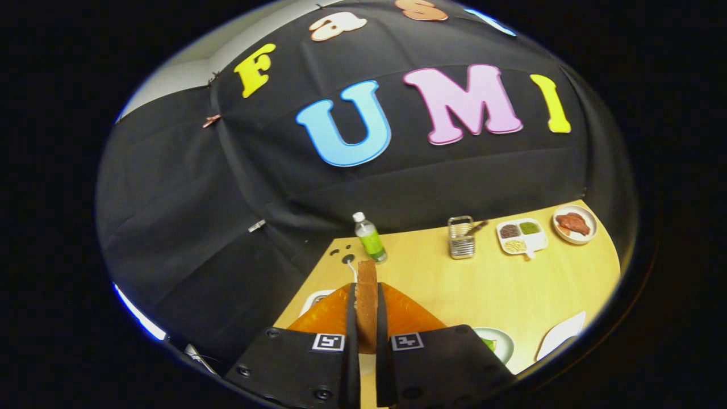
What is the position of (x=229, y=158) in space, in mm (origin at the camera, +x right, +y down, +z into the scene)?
(-727, -318, 735)

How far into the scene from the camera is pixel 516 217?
1.691ft

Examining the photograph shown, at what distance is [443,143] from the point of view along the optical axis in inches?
20.79

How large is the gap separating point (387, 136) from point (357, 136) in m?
0.11

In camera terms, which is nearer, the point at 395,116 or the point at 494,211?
the point at 395,116

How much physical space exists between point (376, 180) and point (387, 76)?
436 millimetres

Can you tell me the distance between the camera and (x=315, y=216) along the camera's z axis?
0.86 m

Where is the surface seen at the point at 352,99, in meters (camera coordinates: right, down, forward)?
(-0.054, -0.436, 0.522)

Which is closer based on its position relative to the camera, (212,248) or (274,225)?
(212,248)

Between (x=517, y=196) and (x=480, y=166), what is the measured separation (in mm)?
210

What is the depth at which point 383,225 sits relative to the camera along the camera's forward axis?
77.9cm

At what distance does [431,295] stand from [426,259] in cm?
15.0

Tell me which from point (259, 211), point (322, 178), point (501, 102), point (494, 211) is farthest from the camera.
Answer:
point (259, 211)

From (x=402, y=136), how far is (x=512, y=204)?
0.50m

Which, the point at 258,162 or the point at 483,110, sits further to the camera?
the point at 258,162

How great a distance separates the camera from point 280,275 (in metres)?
0.87

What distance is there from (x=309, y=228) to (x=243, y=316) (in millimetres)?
642

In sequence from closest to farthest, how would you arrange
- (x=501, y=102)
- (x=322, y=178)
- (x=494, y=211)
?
(x=501, y=102) < (x=494, y=211) < (x=322, y=178)

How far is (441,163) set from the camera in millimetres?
570

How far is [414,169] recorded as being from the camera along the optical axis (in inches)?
24.00

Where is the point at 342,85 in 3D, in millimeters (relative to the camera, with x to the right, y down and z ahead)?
(-90, -501, 496)

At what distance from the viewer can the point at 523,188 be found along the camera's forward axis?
50.5cm

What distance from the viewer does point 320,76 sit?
0.49m
